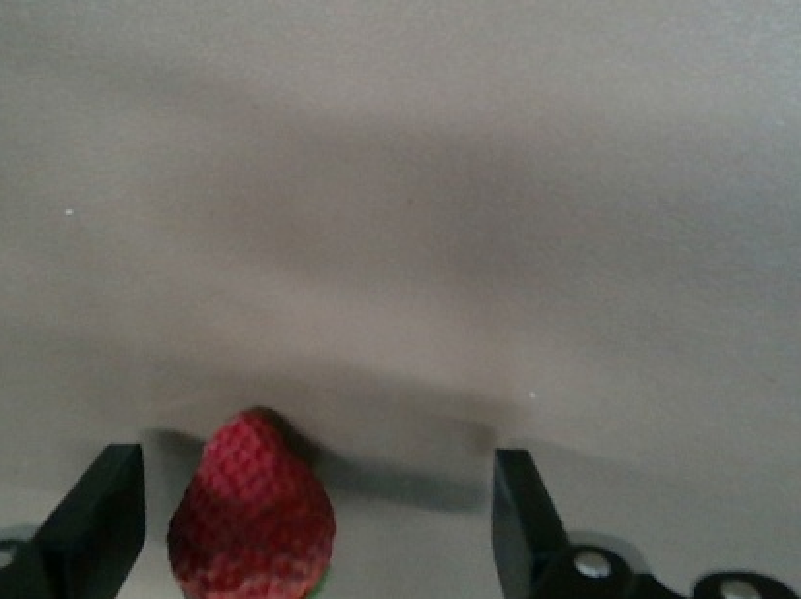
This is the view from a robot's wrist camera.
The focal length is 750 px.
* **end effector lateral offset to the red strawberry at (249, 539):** Left by 12 mm
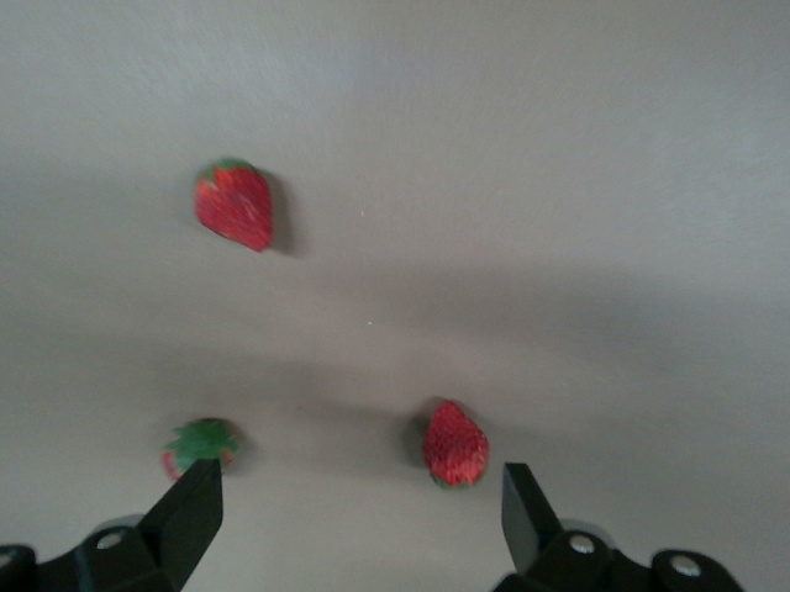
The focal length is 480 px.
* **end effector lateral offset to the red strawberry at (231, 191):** Left by 55 mm
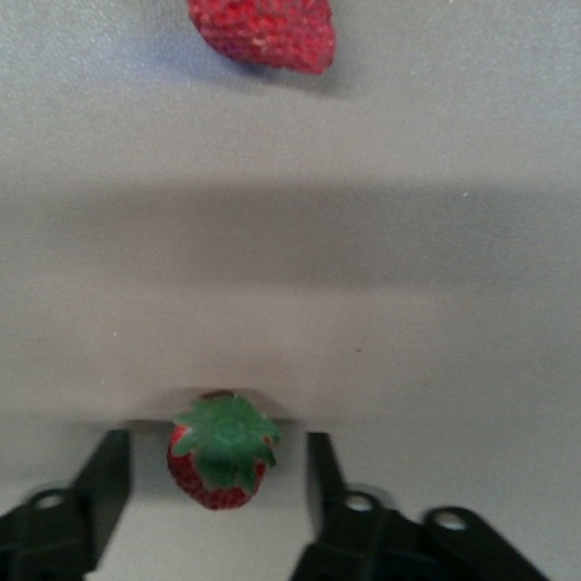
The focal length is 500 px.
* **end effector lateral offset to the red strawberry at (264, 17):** Right by 12 mm
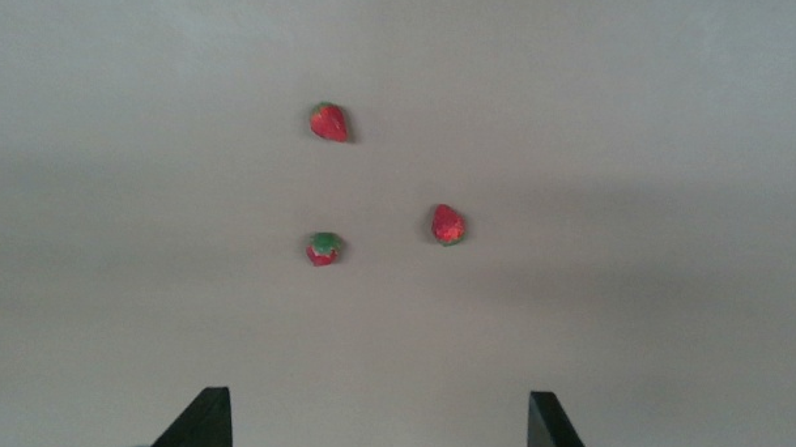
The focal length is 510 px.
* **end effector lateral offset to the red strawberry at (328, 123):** Left by 65 mm
